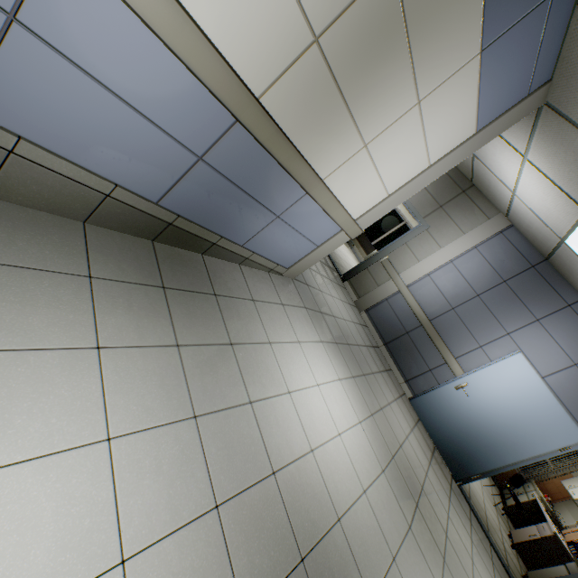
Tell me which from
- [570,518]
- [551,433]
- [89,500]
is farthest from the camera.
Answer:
[570,518]

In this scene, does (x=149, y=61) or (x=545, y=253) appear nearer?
(x=149, y=61)

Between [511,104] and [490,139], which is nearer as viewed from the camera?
[511,104]

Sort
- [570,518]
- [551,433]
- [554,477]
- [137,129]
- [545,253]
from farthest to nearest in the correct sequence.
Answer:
[554,477]
[570,518]
[545,253]
[551,433]
[137,129]

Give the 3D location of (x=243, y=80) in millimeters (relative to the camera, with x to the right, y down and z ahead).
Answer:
(-263, -1201, 1668)

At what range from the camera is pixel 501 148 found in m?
4.13

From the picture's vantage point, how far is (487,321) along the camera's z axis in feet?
17.4

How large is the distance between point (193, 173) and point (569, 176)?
4.05 metres

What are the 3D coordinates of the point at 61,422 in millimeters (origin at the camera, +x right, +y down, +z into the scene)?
(-1056, 619, 1344)

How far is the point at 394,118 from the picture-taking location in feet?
7.83

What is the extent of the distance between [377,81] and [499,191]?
4221 millimetres

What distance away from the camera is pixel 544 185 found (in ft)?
12.4

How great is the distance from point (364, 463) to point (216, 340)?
1.93 meters

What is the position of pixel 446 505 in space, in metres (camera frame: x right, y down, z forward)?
(2.19, 3.01, 4.02)

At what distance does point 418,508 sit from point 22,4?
4.83 m

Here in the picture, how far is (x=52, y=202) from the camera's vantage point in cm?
185

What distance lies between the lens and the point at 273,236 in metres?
3.09

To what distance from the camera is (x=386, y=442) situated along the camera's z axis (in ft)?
11.6

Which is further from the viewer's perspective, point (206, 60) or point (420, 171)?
point (420, 171)

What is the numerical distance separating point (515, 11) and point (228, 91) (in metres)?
2.10

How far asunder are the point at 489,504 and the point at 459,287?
16.3ft

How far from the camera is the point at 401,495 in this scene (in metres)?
3.05

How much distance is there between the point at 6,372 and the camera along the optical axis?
1.30 metres
